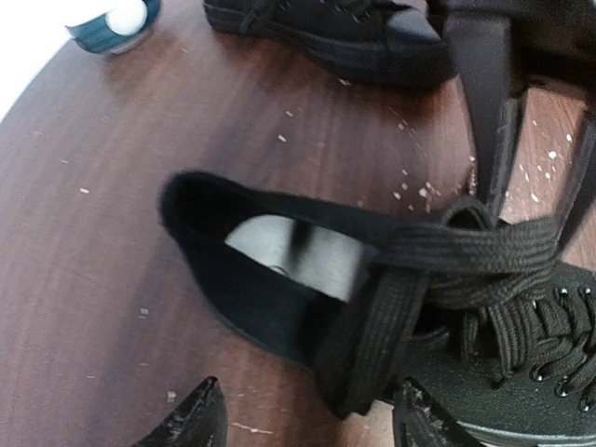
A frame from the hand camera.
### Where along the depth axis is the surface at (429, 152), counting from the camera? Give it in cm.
17.6

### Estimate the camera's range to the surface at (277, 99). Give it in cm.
20.4

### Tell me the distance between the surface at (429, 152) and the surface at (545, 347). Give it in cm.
13.0

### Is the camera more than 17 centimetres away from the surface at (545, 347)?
No

